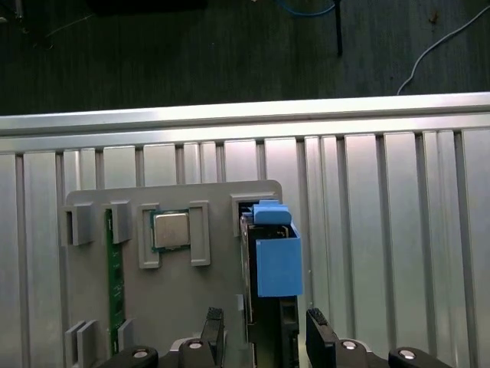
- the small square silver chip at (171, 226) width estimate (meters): 0.031
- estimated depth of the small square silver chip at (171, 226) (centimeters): 27.4
